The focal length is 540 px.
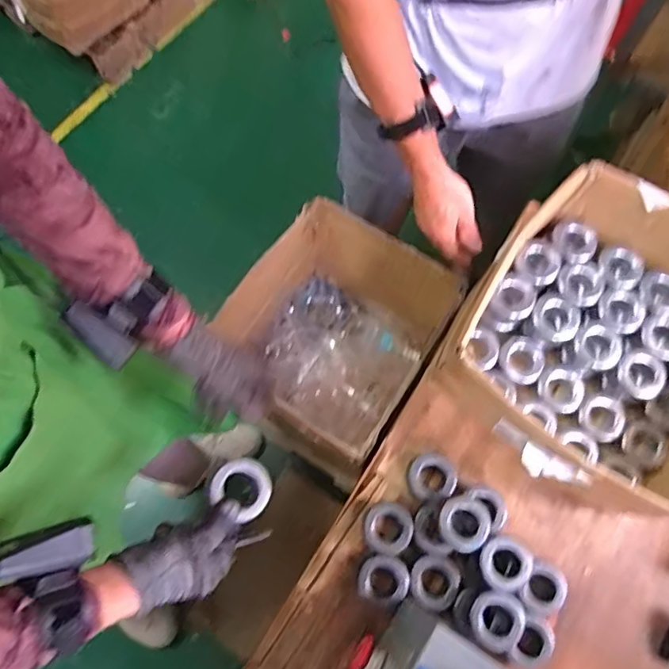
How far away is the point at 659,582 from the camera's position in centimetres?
68.8

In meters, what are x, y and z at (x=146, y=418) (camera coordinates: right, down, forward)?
(-0.240, 0.107, 0.683)

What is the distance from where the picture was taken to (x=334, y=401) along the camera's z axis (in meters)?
0.980

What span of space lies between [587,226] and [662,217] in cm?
9.1

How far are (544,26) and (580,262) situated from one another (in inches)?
11.98

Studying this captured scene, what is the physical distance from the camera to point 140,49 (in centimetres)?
161.2

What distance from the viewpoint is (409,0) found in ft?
2.191

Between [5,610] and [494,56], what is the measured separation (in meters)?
0.785

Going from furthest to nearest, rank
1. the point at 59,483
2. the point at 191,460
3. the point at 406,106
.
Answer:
the point at 191,460
the point at 406,106
the point at 59,483

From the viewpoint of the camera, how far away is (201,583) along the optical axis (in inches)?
19.56

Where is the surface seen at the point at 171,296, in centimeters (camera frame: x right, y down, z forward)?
(-15.3, -3.6, 50.4)

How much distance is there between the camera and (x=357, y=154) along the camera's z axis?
0.939m

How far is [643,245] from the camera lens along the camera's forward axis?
0.732 meters

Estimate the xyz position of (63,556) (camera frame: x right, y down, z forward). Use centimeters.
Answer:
(-21.3, 17.4, 42.2)

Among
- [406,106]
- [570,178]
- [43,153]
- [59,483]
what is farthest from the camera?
[570,178]

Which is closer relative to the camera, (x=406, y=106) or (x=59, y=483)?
(x=59, y=483)

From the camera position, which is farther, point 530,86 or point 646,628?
point 530,86

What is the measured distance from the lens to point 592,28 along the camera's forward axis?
704 millimetres

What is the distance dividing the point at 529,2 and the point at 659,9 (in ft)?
3.599

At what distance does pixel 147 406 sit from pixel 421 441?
0.370m

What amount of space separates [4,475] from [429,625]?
0.483 metres

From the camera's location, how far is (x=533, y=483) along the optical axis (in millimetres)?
712

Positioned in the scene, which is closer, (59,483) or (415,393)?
(59,483)
